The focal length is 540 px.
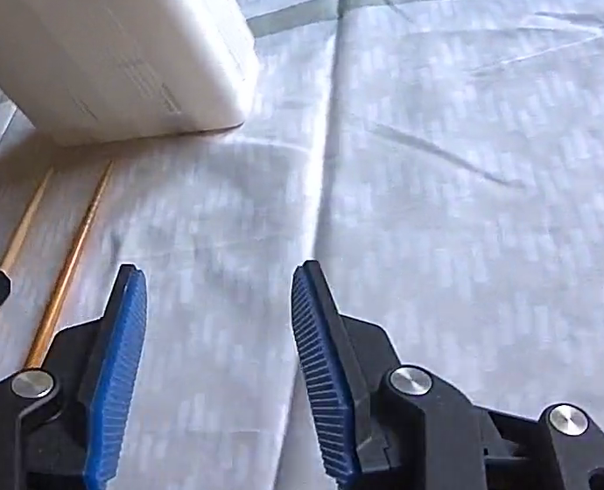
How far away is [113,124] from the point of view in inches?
10.82

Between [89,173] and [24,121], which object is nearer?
[89,173]

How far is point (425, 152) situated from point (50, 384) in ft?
0.619

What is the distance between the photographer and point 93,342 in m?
0.091

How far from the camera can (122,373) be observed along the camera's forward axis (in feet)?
0.297

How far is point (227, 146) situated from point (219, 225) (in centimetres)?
4.5

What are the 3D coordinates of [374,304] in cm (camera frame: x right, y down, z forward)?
(2.8, 2.3, 20.3)

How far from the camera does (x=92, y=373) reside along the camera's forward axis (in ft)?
0.266

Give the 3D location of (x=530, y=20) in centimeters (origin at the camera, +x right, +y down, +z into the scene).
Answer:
(12.3, -10.9, 24.5)

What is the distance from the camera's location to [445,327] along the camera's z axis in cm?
19.1

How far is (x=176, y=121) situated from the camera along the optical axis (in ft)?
0.877

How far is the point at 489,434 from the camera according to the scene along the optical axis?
7.9 centimetres

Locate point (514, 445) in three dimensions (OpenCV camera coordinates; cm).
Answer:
(3.5, 3.3, 7.8)

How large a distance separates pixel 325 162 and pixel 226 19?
8.2 centimetres

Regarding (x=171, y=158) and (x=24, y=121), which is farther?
(x=24, y=121)

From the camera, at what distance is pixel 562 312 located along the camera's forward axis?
0.588 feet

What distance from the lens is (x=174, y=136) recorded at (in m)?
0.279

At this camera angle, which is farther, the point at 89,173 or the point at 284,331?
the point at 89,173

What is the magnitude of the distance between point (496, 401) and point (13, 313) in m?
0.229

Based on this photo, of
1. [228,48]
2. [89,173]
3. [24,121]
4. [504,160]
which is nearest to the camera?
[504,160]

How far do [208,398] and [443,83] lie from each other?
17.4 centimetres

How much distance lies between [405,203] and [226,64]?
104 mm

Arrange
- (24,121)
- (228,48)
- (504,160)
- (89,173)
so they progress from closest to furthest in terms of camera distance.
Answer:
(504,160) → (228,48) → (89,173) → (24,121)
